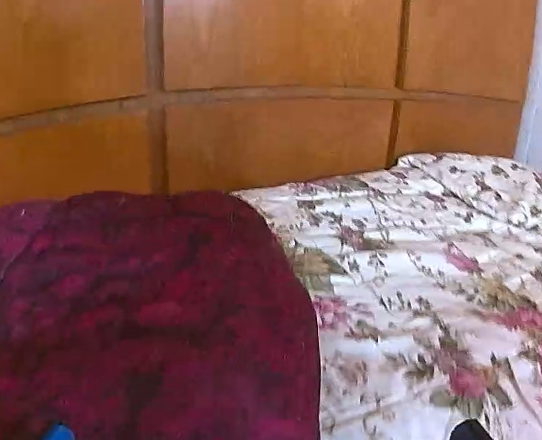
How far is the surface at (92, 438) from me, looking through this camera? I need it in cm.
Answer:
12.8 centimetres
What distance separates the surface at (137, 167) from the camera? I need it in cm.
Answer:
57.1 centimetres
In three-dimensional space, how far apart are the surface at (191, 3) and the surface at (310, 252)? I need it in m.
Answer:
0.339 metres
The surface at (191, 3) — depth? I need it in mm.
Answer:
516 millimetres
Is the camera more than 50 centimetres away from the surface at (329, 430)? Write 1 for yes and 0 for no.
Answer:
0
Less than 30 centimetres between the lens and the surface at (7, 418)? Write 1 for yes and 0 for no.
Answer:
1
